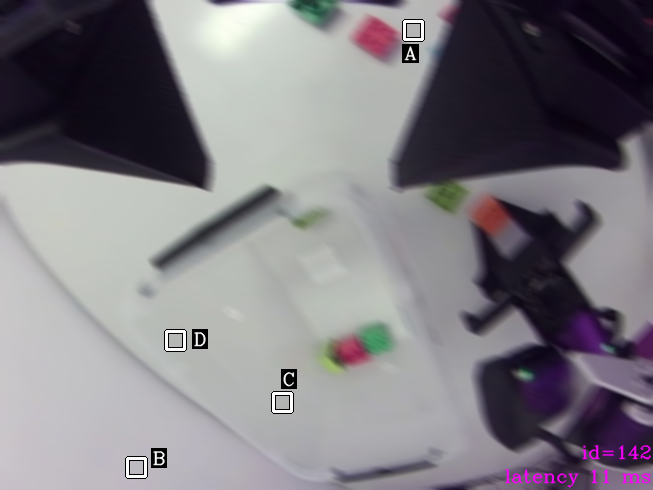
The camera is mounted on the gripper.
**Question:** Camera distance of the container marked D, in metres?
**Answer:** 0.212 meters

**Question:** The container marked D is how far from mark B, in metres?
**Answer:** 0.379 meters

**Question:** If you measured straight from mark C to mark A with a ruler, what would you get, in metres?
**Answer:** 0.392 meters

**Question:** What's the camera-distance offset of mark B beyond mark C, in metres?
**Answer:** 0.055 meters

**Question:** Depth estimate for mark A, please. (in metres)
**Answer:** 0.235 meters

